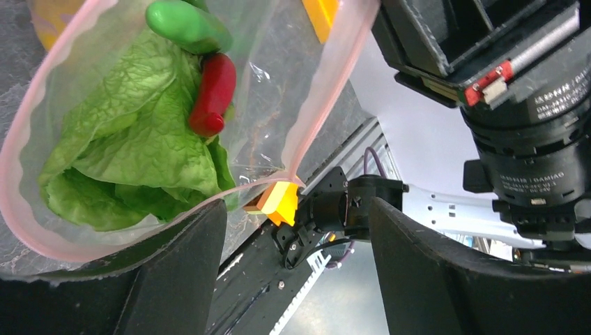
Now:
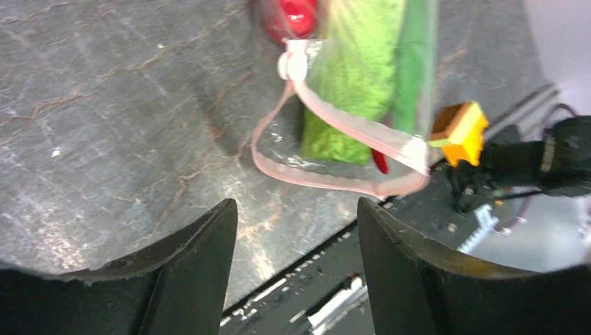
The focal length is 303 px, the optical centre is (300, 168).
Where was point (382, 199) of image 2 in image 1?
hidden
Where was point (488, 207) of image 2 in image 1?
[321, 249]
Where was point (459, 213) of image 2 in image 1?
[288, 268]
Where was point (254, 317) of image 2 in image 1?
out of view
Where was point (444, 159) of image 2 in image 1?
[268, 220]
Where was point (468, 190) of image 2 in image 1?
[293, 246]
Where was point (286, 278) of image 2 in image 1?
out of view
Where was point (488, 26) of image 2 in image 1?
[303, 81]
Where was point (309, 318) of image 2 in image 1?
out of view
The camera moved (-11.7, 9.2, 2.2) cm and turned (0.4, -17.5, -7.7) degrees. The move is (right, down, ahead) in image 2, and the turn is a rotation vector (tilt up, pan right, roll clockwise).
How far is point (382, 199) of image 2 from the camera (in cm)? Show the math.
In image 1: hidden, so can't triangulate
Depth by eye ≈ 34.0 cm
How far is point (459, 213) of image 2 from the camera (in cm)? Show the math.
In image 1: (288, 268)
Lens distortion: small
Without the rotation = (288, 268) rotated by (-0.4, 17.5, 7.7) degrees = (368, 277)
Shift in x = 368 - 459 = -91 px
Pixels from centre = 368 - 300 = 68 px
Depth = (focal length * move right - pixels from centre * move ahead) / shift = (303 * (-11.7) - 68 * 2.2) / (-91) = (-3545.1 - 149.6) / (-91) = -3694.7 / (-91) = 40.6 cm
